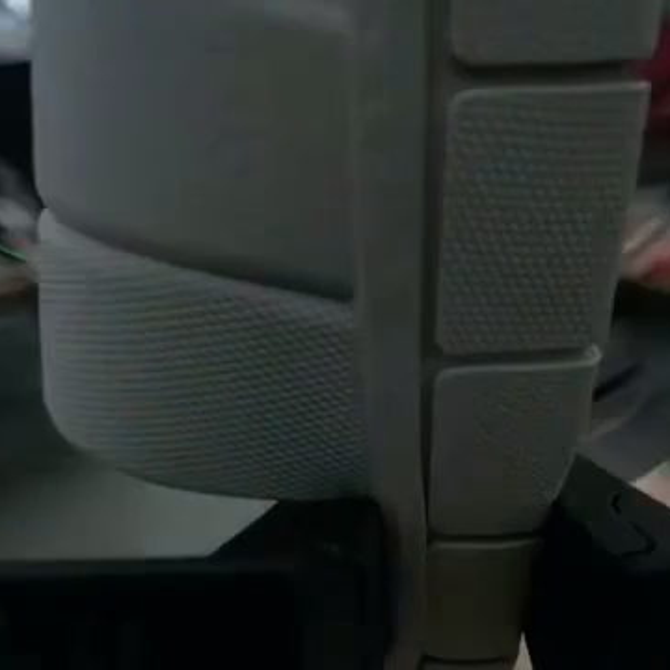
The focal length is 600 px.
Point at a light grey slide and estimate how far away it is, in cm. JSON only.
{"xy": [335, 170], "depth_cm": 6.4}
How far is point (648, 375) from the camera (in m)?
2.64
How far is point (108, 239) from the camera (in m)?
0.07
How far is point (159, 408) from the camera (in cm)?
7.2
